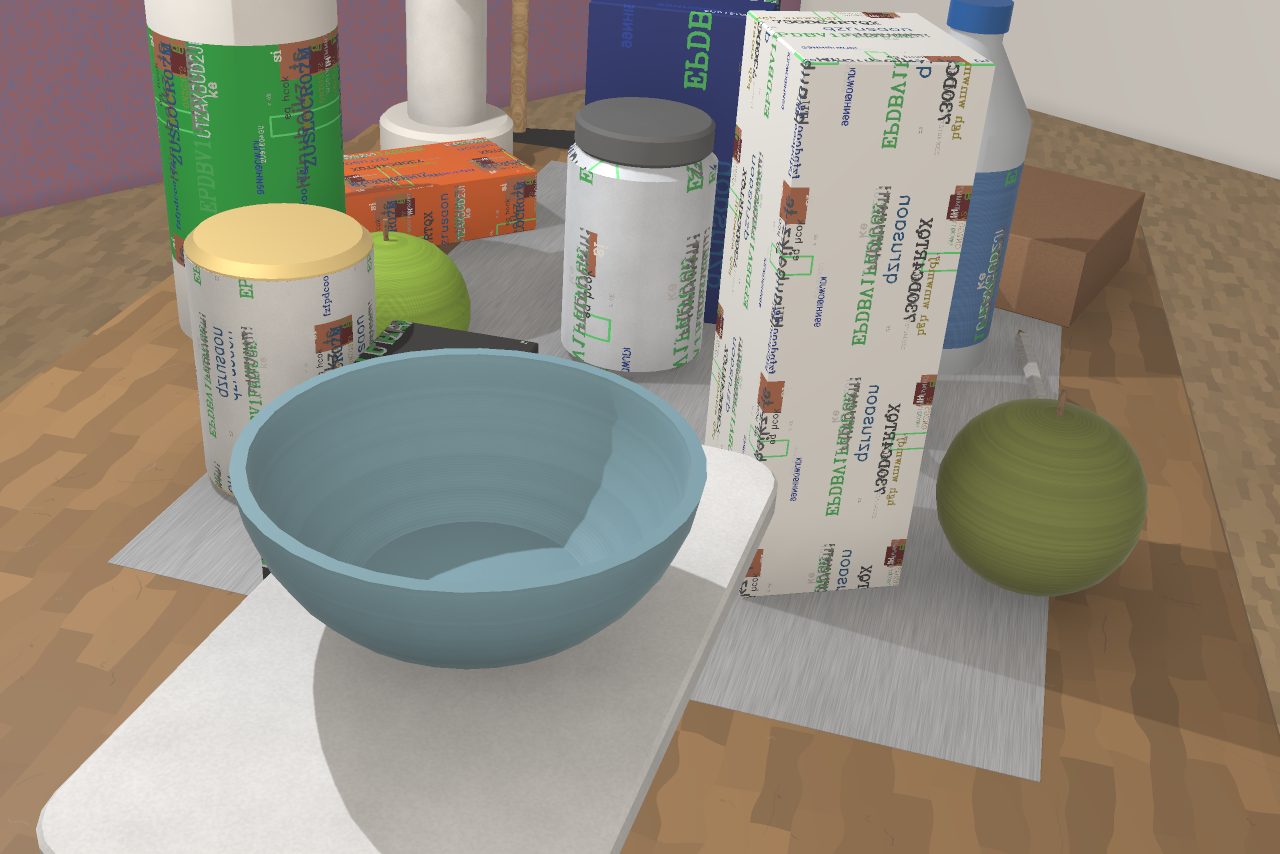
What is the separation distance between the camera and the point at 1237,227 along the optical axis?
3530 mm

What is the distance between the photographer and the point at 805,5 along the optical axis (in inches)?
189.89

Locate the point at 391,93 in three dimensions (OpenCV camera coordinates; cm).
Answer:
(-66.1, -88.7, 372.3)

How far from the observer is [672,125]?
26.19 inches

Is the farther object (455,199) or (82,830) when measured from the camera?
(455,199)

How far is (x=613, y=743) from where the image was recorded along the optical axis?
257mm

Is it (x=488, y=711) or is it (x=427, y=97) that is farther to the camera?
(x=427, y=97)

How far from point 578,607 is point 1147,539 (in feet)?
1.41

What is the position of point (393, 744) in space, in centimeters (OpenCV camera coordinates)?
(-4.5, 5.7, 25.3)

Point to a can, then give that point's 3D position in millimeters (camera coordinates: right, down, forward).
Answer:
[272,310], at (-141, -45, 537)

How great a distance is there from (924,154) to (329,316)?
9.28 inches

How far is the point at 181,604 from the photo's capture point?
1.725 ft

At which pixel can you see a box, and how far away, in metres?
(841, 279), 0.489 metres

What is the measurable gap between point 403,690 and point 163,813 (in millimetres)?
49

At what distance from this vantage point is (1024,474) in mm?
525

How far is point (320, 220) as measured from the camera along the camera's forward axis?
1.886ft

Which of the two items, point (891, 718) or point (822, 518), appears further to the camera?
point (822, 518)

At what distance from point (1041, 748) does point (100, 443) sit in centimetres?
41.6

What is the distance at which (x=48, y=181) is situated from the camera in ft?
10.28
